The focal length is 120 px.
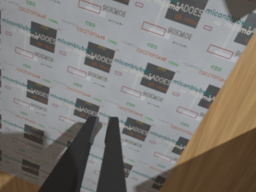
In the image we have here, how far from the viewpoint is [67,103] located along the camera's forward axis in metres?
0.12

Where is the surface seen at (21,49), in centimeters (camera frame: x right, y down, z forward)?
(-9.9, -4.3, 11.3)

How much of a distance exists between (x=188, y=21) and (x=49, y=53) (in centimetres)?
12.0

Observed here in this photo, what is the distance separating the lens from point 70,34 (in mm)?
103

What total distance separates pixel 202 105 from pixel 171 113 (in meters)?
0.03

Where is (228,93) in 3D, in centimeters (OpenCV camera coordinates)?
(8.3, -0.2, 9.7)

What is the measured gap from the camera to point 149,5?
0.09m

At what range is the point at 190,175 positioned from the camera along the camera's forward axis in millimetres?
123

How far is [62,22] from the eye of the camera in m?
0.10

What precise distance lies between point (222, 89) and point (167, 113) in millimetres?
48

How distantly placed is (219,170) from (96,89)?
0.15 m

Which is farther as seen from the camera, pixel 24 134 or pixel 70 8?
pixel 24 134

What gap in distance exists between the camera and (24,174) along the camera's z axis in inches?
6.27

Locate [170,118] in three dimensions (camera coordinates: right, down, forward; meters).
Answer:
(0.040, 0.021, 0.109)

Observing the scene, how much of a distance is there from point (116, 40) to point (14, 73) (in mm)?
109

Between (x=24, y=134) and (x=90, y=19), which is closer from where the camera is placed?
(x=90, y=19)

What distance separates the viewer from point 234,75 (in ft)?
0.30

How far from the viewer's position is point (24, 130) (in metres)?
0.14

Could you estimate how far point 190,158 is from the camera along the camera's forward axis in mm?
118

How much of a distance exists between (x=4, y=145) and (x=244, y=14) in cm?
27.2

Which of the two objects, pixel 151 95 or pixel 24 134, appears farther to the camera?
pixel 24 134
